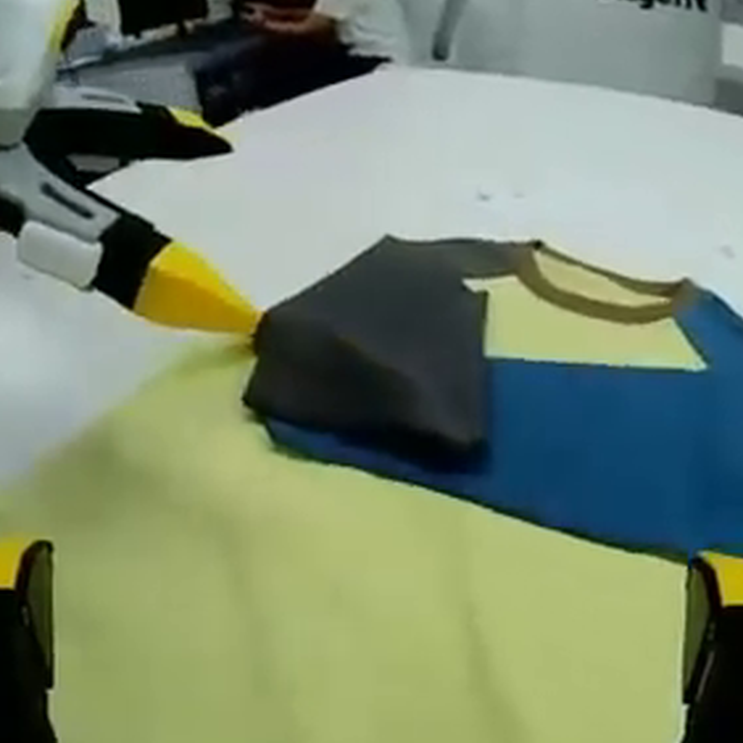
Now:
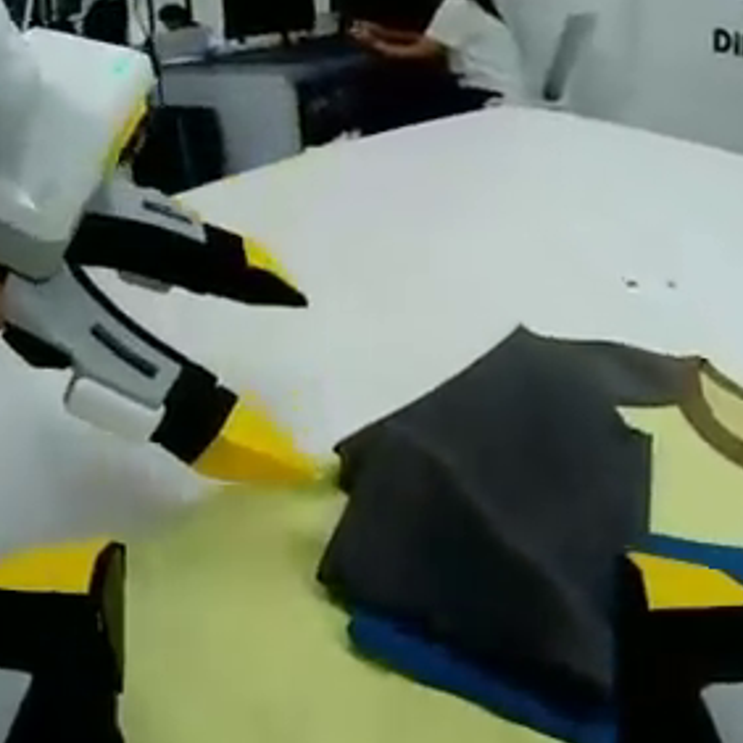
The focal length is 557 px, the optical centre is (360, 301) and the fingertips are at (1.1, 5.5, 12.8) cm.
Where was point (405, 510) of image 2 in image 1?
[302, 356]
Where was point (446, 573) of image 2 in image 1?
[334, 389]
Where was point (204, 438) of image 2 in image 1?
[139, 269]
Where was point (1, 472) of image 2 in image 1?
out of view
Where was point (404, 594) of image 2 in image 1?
[307, 406]
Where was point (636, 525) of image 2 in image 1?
[476, 350]
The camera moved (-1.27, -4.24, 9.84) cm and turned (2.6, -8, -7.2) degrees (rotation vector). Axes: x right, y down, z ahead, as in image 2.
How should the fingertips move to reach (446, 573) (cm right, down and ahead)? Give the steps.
In image 1: (334, 389)
Lens distortion: too large to triangulate
Depth by eye ≈ 19.2 cm
Right of the camera ≈ 3.3 cm
Down from the camera ≈ 10.3 cm
Offset = (right, down, depth) - fingertips = (3.3, 10.3, 19.2) - (1.1, 5.5, 12.8) = (2.2, 4.8, 6.4) cm
Is that point where the fingertips would close? no
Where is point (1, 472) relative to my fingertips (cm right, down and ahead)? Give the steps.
In image 1: out of view, so can't triangulate
Depth by eye ≈ 24.7 cm
Right of the camera ≈ -19.5 cm
Down from the camera ≈ 9.3 cm
Offset = (right, down, depth) - fingertips = (-19.5, 9.3, 24.7) - (1.1, 5.5, 12.8) = (-20.6, 3.8, 11.9) cm
Is that point where the fingertips would close? no
